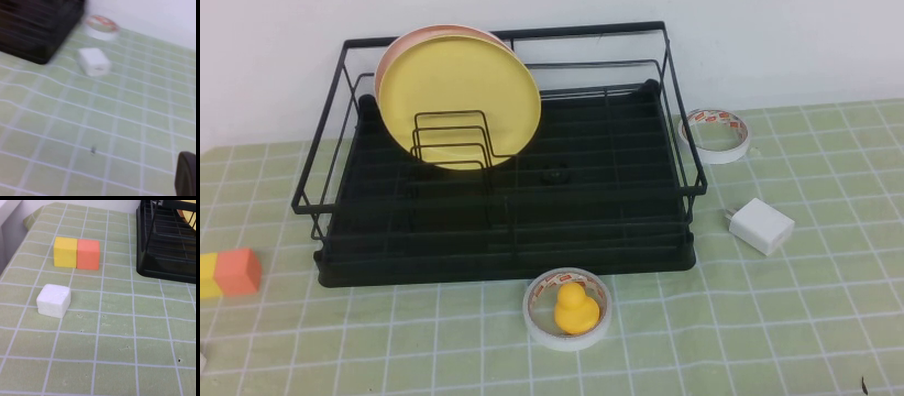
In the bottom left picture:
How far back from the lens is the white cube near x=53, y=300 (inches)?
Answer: Depth: 12.5in.
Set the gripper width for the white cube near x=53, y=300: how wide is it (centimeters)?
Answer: My estimate is 4.3cm.
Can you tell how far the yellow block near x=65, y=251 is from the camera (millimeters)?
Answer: It's about 399mm away.
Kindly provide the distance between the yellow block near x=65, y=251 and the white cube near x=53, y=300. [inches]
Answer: It comes to 4.5in.
